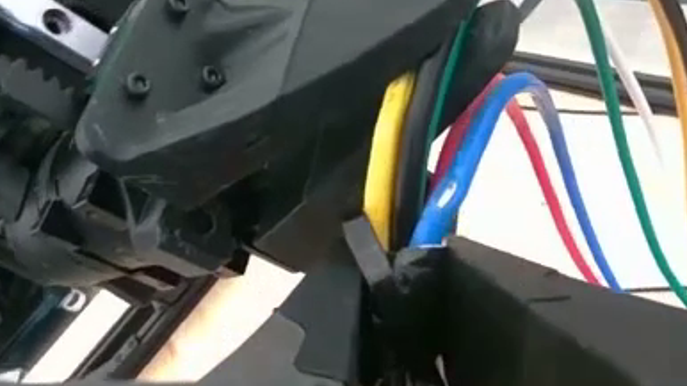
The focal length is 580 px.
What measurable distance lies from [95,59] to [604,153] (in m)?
0.402

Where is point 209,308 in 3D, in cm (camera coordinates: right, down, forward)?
(-14.1, 12.0, 60.3)

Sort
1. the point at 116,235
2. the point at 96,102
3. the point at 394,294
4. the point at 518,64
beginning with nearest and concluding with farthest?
the point at 394,294, the point at 96,102, the point at 116,235, the point at 518,64

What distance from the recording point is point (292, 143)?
0.378ft

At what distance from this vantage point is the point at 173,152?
113 millimetres

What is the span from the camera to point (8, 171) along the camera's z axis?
7.87 inches

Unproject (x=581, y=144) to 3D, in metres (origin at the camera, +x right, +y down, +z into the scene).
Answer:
(0.186, -0.038, 0.455)

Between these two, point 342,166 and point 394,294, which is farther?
point 342,166

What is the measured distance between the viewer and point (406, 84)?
10.0 centimetres

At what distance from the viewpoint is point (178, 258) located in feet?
0.456

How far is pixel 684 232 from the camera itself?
372 millimetres

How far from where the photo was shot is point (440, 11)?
0.308 feet

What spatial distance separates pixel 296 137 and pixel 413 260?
0.035 meters

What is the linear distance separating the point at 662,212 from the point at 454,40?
35.0cm

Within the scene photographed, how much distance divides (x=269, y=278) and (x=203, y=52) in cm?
46.5

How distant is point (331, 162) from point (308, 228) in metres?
0.020

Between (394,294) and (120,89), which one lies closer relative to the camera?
(394,294)

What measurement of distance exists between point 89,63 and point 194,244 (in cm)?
4.9

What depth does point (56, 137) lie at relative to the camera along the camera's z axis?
195 millimetres

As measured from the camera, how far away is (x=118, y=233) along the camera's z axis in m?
0.167

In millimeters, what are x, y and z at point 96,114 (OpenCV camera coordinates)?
(-49, -16, 112)

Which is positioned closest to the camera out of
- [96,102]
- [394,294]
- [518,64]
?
[394,294]
